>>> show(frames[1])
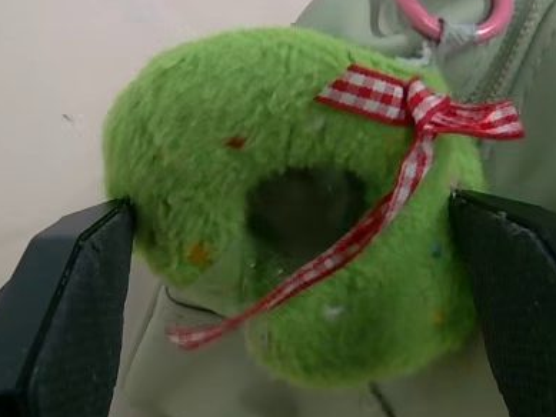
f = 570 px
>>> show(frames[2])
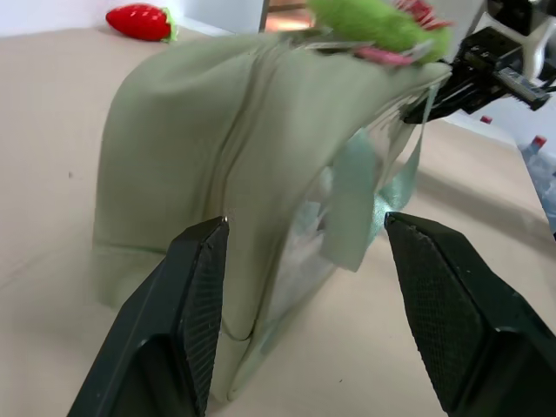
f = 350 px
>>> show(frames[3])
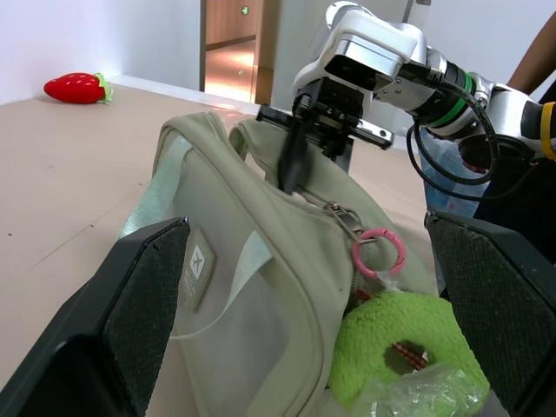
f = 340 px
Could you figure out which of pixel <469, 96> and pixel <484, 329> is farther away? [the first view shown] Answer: pixel <469, 96>
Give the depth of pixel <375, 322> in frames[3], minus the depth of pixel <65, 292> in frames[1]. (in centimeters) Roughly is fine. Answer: 11 centimeters
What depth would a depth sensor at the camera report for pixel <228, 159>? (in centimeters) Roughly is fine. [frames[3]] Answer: roughly 22 centimeters
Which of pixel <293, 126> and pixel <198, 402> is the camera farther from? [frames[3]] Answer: pixel <293, 126>
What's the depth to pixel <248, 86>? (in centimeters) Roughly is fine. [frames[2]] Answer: roughly 12 centimeters
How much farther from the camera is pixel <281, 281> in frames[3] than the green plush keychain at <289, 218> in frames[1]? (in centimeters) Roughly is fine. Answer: 6 centimeters
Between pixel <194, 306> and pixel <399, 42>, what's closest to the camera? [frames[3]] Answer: pixel <399, 42>
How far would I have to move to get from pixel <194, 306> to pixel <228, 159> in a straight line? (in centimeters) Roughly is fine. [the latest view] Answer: roughly 10 centimeters
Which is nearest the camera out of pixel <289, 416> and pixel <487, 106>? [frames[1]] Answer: pixel <487, 106>
